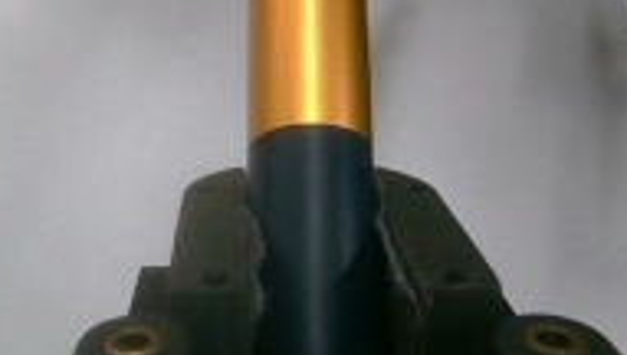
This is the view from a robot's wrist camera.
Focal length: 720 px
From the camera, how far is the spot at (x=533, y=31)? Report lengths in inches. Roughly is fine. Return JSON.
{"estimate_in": 14}

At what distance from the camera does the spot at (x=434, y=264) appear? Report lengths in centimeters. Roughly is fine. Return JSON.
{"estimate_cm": 7}

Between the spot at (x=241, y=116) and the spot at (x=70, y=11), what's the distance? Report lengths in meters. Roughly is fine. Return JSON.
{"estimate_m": 0.08}

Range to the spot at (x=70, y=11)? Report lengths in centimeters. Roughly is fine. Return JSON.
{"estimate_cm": 27}

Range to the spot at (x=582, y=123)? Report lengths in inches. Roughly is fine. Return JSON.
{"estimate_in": 12}

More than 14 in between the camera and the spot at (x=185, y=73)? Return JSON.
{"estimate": false}

